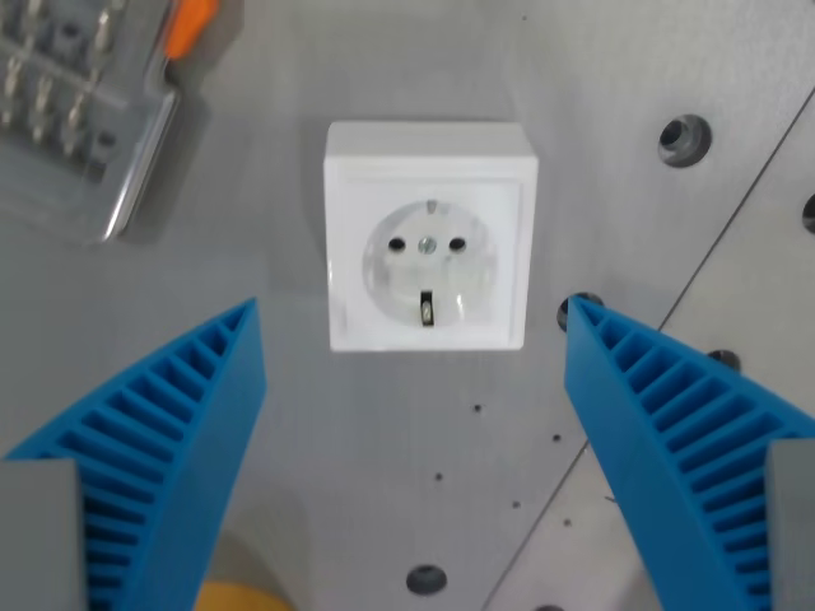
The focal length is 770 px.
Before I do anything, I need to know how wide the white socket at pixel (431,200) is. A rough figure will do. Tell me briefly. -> To fit around the white socket at pixel (431,200), the fingers should spread 6 cm.
